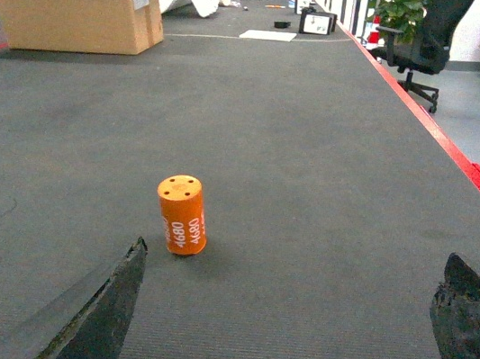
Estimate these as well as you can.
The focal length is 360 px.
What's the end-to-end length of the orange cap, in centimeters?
8.7 centimetres
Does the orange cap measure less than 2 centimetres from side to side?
no
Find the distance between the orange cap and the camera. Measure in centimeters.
36.5 centimetres
